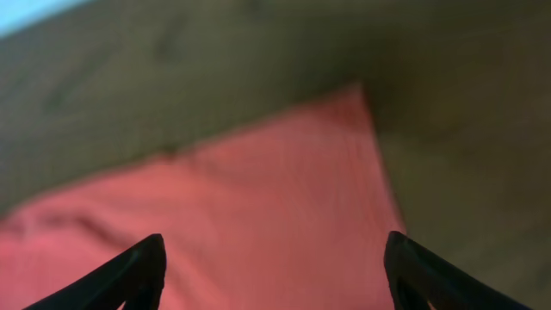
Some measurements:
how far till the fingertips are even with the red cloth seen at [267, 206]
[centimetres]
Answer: 11.2
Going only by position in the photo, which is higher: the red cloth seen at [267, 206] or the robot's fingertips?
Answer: the red cloth seen at [267, 206]
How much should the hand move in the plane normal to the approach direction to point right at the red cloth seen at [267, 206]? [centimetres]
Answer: left: 0.5 and down: 5.8
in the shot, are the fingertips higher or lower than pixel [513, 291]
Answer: higher
